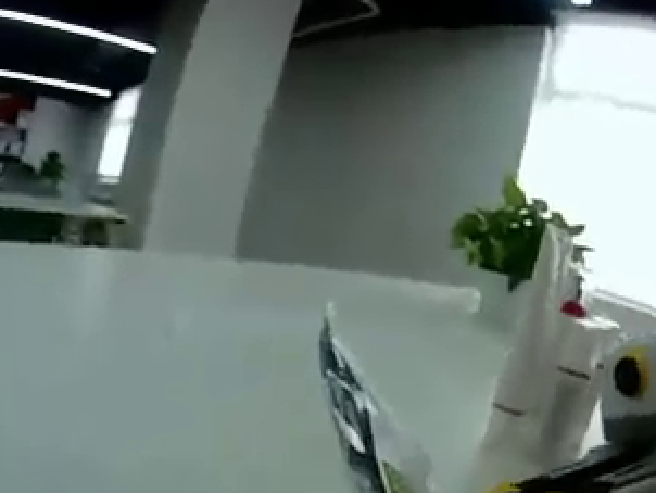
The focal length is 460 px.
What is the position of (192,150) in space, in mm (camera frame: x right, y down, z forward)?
(-840, -610, 2747)

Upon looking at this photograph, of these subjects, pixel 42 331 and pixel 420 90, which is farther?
pixel 420 90

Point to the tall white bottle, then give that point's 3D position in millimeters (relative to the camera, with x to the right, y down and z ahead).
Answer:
(537, 374), at (165, 97, 326)

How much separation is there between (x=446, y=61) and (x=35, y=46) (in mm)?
4509

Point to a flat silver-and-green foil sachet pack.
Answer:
(370, 439)

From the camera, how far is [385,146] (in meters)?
3.038

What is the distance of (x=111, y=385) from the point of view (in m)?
0.298

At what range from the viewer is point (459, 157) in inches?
105.68

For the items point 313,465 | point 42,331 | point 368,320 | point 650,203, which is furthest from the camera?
point 650,203

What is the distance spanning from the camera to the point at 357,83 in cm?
327.6

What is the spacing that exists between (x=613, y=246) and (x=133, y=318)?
2.391m

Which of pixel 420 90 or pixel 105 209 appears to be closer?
pixel 105 209

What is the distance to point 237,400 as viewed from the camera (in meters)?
0.327

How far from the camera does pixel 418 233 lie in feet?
9.184

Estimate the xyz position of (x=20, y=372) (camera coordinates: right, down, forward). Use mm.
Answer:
(-227, 81, 274)

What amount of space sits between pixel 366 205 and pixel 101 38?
10.764 ft

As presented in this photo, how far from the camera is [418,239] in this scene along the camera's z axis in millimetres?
2794

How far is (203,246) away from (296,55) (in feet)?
6.346

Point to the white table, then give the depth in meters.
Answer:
(59, 405), 0.247 meters

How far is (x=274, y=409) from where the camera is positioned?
0.323 meters
